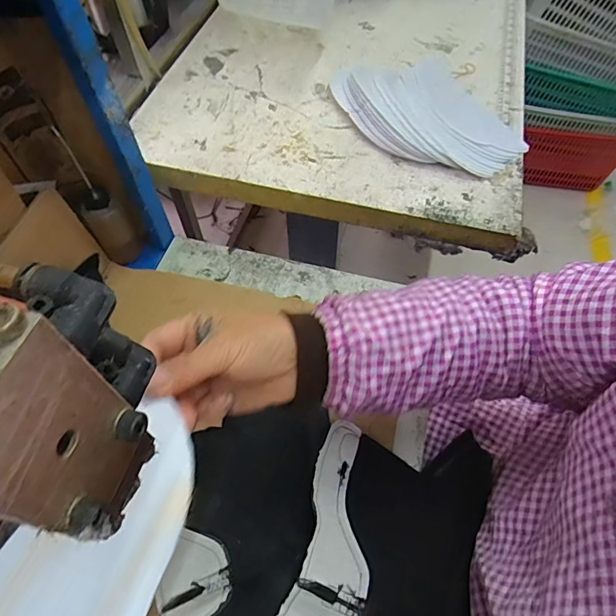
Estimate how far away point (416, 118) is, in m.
0.593
